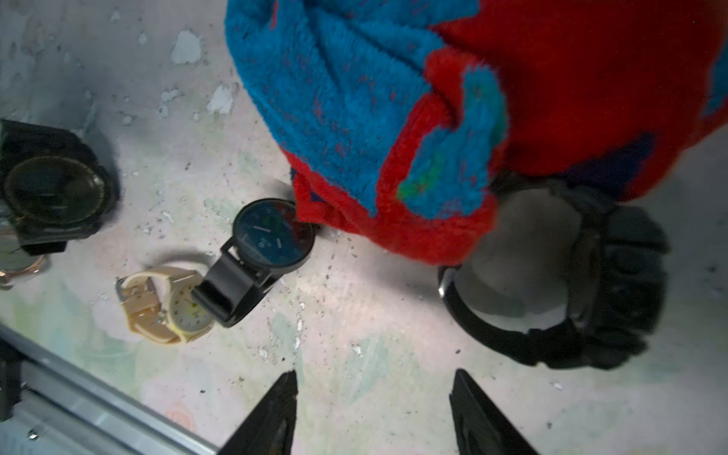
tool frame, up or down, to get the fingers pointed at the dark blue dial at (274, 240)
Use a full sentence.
In the gripper frame, pointing straight at the dark blue dial at (274, 240) requires the gripper to move up.
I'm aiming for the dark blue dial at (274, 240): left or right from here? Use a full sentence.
To line up with the dark blue dial at (274, 240), the gripper must shift left.
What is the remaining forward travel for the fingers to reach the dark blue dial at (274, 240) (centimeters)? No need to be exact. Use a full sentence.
The remaining forward travel before the fingers are even with the dark blue dial at (274, 240) is 5 cm.
